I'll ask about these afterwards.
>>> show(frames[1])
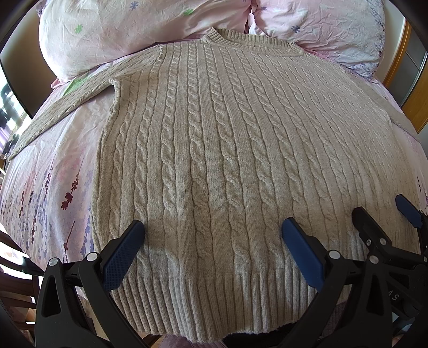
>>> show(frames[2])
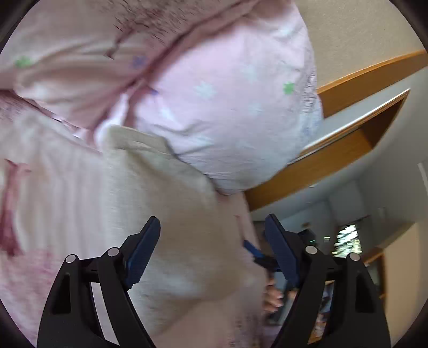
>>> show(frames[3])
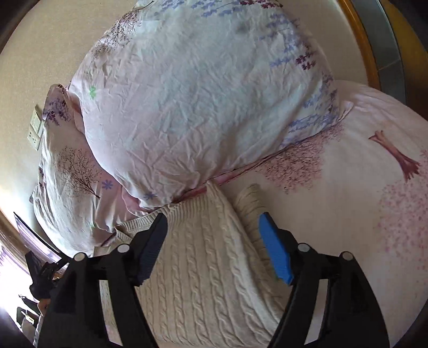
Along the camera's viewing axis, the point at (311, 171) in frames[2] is 1474 mm out.
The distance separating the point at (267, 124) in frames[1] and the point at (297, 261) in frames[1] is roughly 126 mm.
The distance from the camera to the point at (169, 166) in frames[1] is 132 mm.
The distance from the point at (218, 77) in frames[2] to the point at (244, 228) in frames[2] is 485 mm.
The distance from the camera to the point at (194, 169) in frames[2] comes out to 307 mm.
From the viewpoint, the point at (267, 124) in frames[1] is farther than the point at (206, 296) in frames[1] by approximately 65 mm.
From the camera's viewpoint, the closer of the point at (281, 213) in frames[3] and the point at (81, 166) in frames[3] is the point at (281, 213) in frames[3].
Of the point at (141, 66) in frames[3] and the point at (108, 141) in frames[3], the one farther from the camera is the point at (108, 141) in frames[3].
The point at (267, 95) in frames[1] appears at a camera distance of 178 mm.
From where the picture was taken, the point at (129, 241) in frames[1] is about 86 mm away.
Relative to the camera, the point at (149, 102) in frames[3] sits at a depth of 174 mm.
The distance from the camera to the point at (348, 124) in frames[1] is 159 mm.
